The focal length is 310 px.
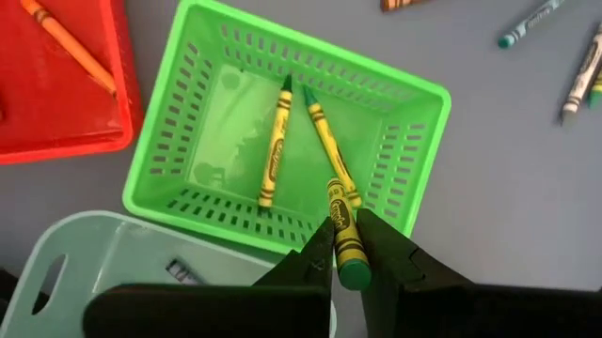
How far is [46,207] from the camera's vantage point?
19.7 centimetres

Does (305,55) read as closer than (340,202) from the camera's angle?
No

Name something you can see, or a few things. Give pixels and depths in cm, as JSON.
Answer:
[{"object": "green basket", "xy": [221, 141], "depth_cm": 20.7}, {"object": "pale basket", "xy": [56, 272], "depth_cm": 18.2}, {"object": "yellow label", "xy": [343, 225], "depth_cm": 9.2}]

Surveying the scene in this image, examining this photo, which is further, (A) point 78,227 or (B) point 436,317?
(A) point 78,227

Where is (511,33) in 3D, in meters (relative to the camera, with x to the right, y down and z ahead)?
(0.158, -0.106, 0.230)

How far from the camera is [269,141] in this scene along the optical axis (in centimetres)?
21.2

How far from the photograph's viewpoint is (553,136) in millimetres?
250

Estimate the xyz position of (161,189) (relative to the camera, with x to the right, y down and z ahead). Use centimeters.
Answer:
(-8.2, 1.0, 17.5)

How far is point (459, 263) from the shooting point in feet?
0.805

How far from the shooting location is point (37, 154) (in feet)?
0.461

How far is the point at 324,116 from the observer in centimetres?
20.8

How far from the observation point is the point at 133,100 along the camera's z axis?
16.3 cm

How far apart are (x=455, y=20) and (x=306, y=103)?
134 millimetres

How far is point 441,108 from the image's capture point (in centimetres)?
17.1

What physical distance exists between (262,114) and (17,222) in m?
0.174

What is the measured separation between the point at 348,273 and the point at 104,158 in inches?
7.63

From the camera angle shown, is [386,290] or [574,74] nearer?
[386,290]

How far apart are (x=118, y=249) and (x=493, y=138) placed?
289 mm
